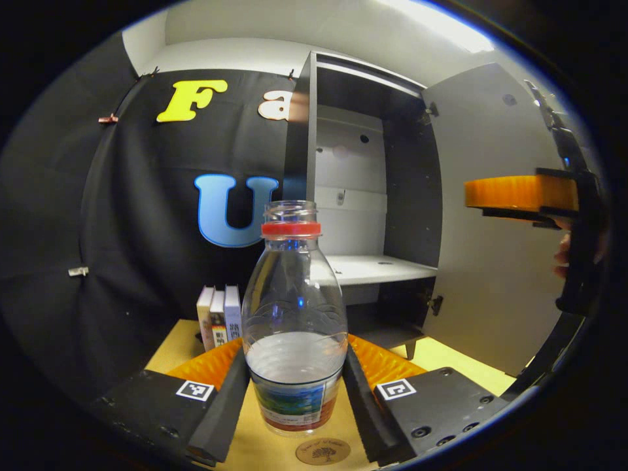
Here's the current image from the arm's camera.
Input: camera to the spot at pixel (133, 226) distance pls
Options: 80.9 cm | 56.0 cm | 116.7 cm
Output: 56.0 cm
Input: camera to the spot at pixel (445, 226) distance pls
Options: 160.6 cm | 44.7 cm | 304.5 cm | 84.7 cm
Output: 44.7 cm
Input: camera to the spot at pixel (309, 133) distance pls
Options: 145.5 cm | 32.4 cm | 308.6 cm | 68.6 cm
Output: 32.4 cm
Input: camera to the spot at pixel (150, 332) distance pls
Options: 59.0 cm | 36.3 cm
Output: 59.0 cm
Input: camera to the spot at pixel (156, 286) distance pls
Options: 108.4 cm | 61.1 cm | 192.4 cm
Output: 61.1 cm
